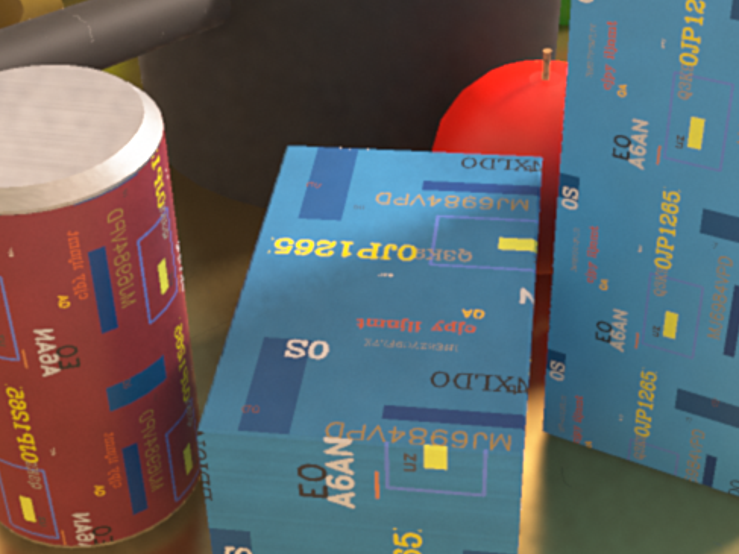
### Identify the one closer to the camera: point 581,251 or the pot at pixel 249,40.
[A] point 581,251
[B] the pot at pixel 249,40
[A]

### Compute the depth of the can at pixel 59,298 in camera coordinates.
[A] 35 centimeters
[B] 19 centimeters
[A]

### Depth of the box at pixel 378,389 from the viewer?
[A] 77 centimeters
[B] 17 centimeters
[C] 37 centimeters
[D] 8 centimeters
[C]

### Is point 205,213 nearer to the camera than point 427,167, or the other way round?
[A] point 427,167
[B] point 205,213
[A]

### Does point 73,108 fall at a range of less than 60 centimeters from the camera?
[A] Yes
[B] No
[A]

### I'm checking: point 339,35 further than 40 centimeters from the camera?
[A] No
[B] Yes
[B]

